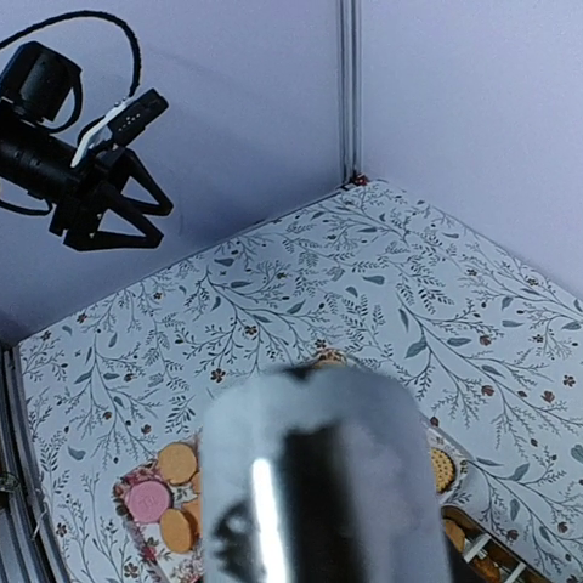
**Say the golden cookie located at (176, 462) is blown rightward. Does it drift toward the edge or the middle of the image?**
the middle

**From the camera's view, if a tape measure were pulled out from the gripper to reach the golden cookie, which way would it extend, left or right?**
left

